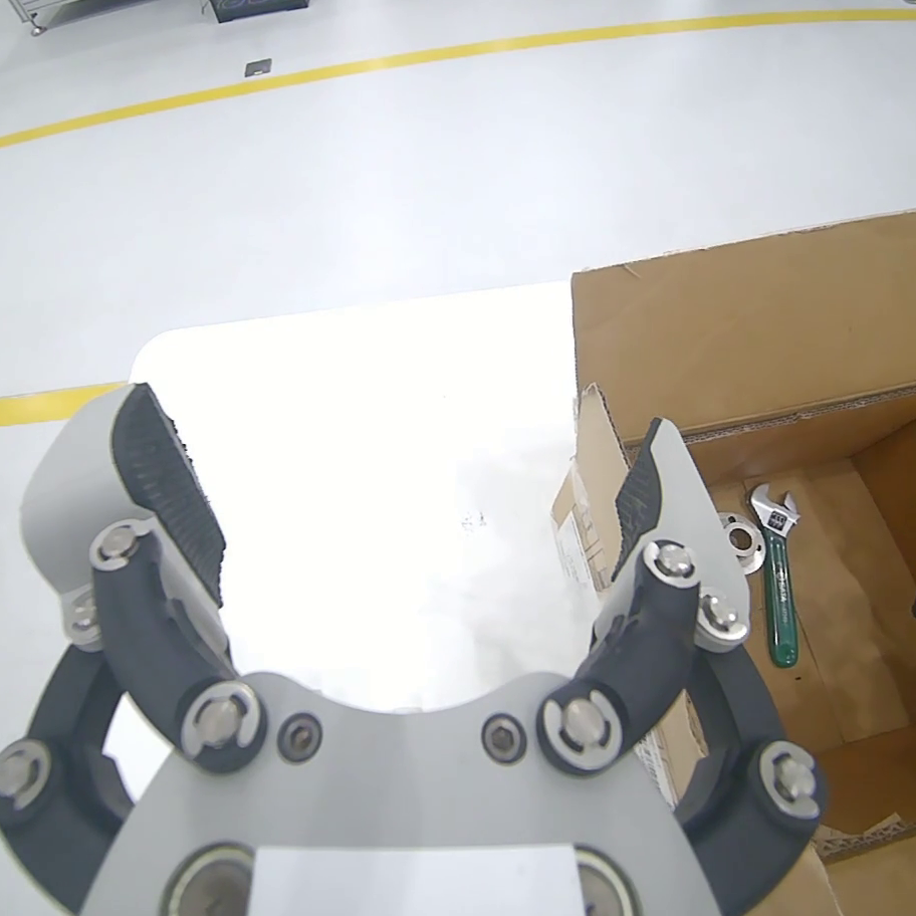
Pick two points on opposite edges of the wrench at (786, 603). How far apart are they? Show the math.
Physical size ≈ 13.6 cm
Opposite edges: (773, 501), (794, 665)
Size in pixels = √((794 − 773)² + (665 − 501)²) = 165 px
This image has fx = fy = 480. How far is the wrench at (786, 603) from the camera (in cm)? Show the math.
Distance from the camera = focal length × physical size / size in pixels = 480 × 13.6 / 165 = 39.6 cm
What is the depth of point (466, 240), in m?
1.444
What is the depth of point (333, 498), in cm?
49.3
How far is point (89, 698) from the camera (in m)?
0.077
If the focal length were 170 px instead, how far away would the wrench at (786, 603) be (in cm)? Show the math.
Distance from the camera = focal length × physical size / size in pixels = 170 × 13.6 / 165 = 14.0 cm
